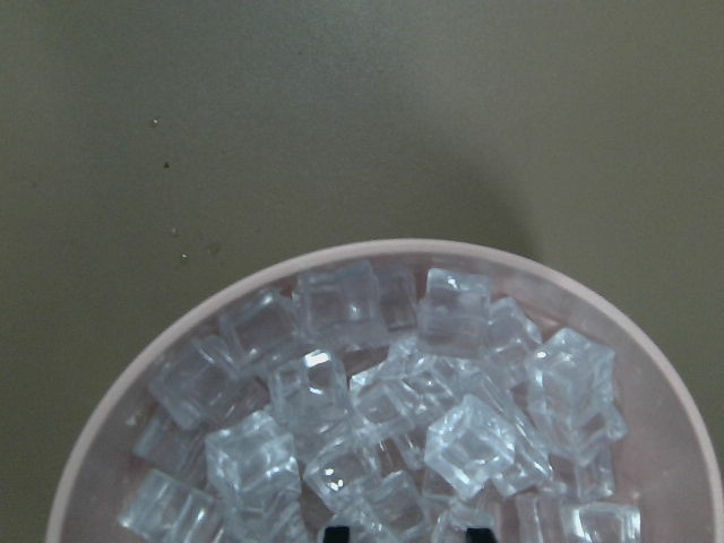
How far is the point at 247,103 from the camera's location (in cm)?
22.4

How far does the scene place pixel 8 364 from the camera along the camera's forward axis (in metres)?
0.228

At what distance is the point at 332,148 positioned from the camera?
230 millimetres

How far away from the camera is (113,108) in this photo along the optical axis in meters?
0.219

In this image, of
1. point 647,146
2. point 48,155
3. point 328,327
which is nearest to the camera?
point 328,327

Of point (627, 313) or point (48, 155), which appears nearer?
point (48, 155)

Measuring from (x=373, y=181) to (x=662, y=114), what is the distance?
13.8cm

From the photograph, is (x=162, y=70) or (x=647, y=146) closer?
(x=162, y=70)

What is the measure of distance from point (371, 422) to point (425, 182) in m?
0.107

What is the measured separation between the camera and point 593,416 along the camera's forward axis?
0.182m

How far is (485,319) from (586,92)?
5.11 inches

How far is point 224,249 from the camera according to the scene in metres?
0.231

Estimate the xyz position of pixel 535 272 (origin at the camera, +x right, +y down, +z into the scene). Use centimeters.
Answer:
(5.1, 0.1, 15.4)

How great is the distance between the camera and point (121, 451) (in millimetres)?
160

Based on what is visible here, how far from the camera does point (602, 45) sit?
9.29 inches

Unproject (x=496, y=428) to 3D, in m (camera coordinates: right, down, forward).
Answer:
(0.046, 0.056, 0.183)

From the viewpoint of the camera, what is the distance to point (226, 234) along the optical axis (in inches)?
9.07

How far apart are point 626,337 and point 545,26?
150 mm

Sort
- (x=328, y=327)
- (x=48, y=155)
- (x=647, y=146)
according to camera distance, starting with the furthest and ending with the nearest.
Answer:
(x=647, y=146), (x=48, y=155), (x=328, y=327)

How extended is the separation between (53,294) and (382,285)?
15.2 centimetres

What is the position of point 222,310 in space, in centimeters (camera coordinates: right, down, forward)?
(-4.1, 1.2, 15.4)

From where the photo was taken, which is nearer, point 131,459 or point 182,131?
point 131,459

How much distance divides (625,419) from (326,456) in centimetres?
10.8
